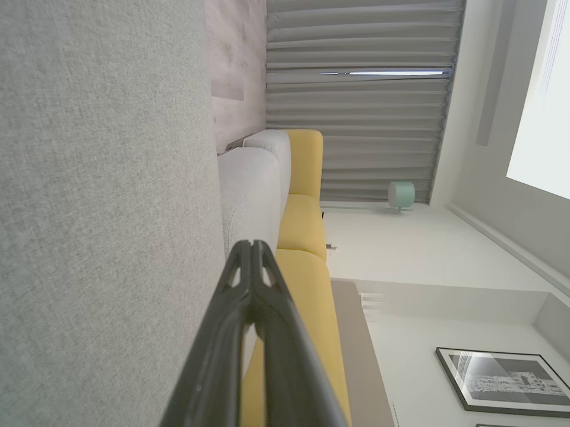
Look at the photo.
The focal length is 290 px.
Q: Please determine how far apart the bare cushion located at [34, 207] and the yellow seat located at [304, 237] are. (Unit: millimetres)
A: They're about 1846 mm apart.
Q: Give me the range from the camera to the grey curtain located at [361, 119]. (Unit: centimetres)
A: Looks like 352.4 cm.
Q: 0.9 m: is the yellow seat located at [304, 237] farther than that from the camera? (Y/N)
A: Y.
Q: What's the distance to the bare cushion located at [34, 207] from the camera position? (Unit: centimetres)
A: Close to 10.9 cm.
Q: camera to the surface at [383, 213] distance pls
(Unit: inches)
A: 133.8 in.
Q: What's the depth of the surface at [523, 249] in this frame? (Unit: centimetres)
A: 251.2 cm from the camera.
